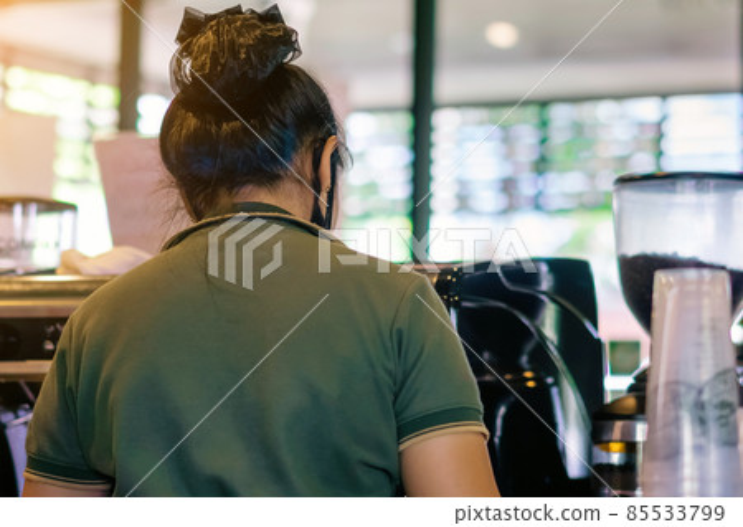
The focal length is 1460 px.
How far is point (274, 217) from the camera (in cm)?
161.8
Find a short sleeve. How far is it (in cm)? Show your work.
Position in the image: (431, 370)
Endpoints: (416, 276), (441, 433)
Apparent span = sqrt((441 - 416)^2 + (433 - 276)^2) = 159 px
Real span ≈ 16.9 cm
Distance = focal length * real span / apparent span = 1460 * 16.9 / 159 = 155.2 cm
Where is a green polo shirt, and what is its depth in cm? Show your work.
Position in the image: (251, 372)
Endpoints: (40, 395), (459, 346)
Apparent span = sqrt((459 - 40)^2 + (395 - 346)^2) = 422 px
Real span ≈ 45.4 cm
Distance = focal length * real span / apparent span = 1460 * 45.4 / 422 = 157.1 cm
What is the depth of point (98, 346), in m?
1.618
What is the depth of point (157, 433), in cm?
158.7
